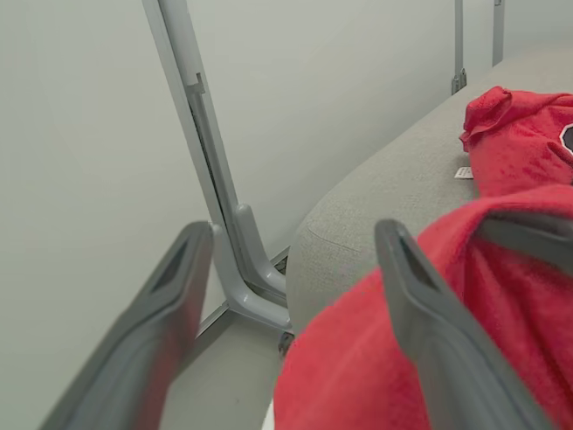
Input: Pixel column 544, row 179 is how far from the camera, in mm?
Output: 391
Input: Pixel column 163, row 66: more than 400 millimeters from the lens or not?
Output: Yes
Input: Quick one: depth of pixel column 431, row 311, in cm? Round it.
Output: 7
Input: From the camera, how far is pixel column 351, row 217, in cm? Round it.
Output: 53
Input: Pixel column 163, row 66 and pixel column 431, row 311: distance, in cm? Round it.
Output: 68
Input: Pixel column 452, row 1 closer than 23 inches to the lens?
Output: No
